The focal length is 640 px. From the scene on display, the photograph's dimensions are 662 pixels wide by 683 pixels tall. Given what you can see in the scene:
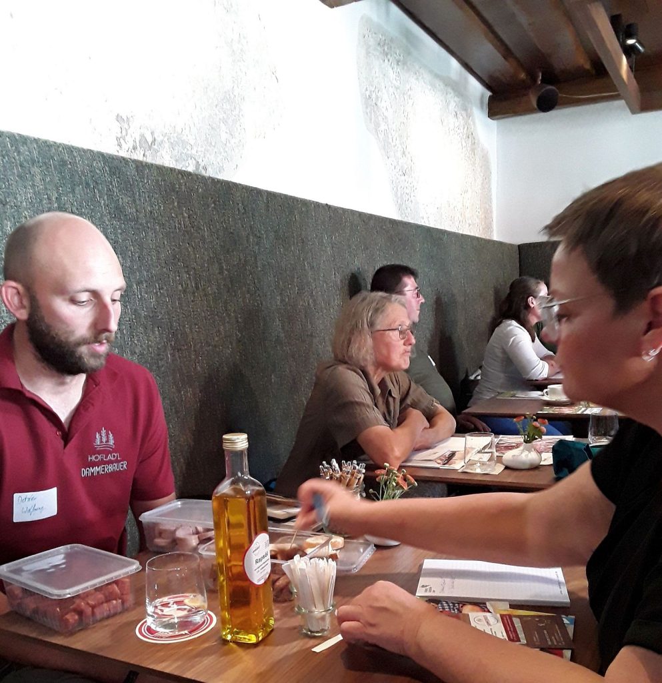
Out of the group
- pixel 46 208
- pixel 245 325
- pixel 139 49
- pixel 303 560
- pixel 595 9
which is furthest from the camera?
pixel 595 9

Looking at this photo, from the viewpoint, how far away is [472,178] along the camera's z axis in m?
5.93

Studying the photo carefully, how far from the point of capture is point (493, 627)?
102 centimetres

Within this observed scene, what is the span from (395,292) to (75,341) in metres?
2.17

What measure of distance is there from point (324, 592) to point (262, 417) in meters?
1.65

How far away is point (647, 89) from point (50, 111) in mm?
5766

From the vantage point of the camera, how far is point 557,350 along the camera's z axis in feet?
3.11

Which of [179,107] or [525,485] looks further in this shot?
[179,107]

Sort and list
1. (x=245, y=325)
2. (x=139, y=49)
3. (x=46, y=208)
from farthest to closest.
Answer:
(x=245, y=325)
(x=139, y=49)
(x=46, y=208)

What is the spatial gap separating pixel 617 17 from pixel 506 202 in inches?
90.7

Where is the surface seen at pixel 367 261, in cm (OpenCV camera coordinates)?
(20, -44, 355)

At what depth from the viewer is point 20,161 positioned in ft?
5.44

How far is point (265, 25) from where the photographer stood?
2.83 m

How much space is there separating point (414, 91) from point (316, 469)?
3.18m

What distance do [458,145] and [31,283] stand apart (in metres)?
4.72

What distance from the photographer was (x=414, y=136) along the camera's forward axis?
14.8 ft

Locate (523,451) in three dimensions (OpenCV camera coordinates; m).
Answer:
(0.63, 0.36, 2.09)

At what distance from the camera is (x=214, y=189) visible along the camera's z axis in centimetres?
235

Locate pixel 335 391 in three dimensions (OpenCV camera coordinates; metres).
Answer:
(0.02, 0.19, 2.37)

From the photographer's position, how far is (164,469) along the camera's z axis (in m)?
1.72

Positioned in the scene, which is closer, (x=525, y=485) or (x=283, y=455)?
(x=525, y=485)

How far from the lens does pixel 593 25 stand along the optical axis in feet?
12.7

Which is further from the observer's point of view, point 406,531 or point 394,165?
point 394,165
